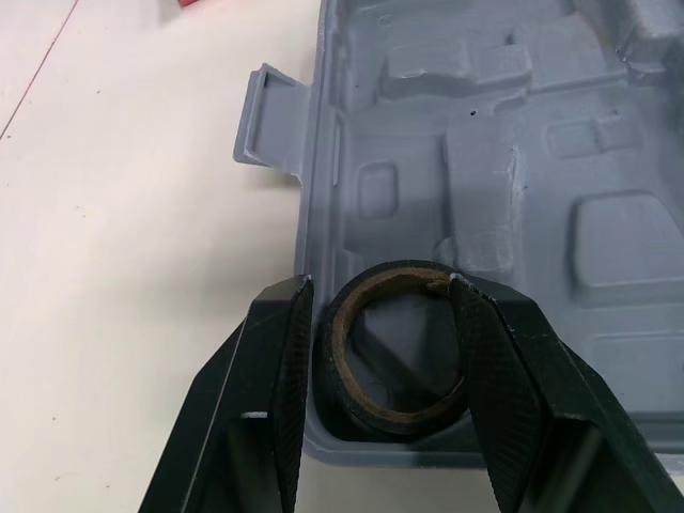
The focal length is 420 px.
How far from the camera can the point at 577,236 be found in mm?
112

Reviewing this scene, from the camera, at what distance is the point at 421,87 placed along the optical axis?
5.81 inches

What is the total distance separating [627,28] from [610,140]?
0.04 metres

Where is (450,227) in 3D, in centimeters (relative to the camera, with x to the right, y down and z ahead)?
(3.0, -0.8, 12.0)

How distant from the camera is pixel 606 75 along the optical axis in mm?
132

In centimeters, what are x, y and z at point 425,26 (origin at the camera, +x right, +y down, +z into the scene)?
(3.1, -9.0, 16.4)

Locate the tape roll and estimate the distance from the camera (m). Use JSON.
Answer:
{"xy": [386, 421], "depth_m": 0.086}

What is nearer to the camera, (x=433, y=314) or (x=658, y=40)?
(x=433, y=314)

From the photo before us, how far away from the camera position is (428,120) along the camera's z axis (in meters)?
0.14

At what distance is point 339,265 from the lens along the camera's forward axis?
0.402 feet

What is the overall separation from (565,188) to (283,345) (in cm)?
9.5

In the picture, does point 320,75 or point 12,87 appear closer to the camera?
point 320,75

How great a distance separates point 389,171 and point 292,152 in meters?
0.03

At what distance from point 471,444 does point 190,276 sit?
10.7cm

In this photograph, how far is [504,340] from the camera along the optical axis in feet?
0.22

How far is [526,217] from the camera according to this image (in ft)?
0.39

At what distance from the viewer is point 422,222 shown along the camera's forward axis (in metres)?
0.12

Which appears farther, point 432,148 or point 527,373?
point 432,148
